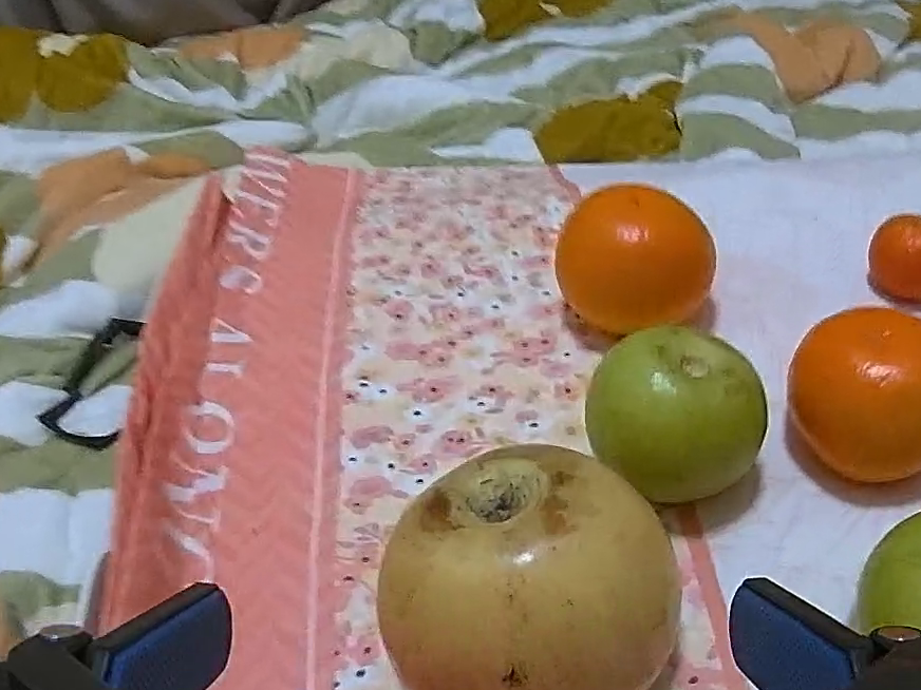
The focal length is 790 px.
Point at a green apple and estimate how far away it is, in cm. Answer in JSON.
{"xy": [678, 410], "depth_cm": 20.7}
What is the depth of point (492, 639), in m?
0.16
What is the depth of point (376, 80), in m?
0.85
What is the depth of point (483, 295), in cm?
31.6
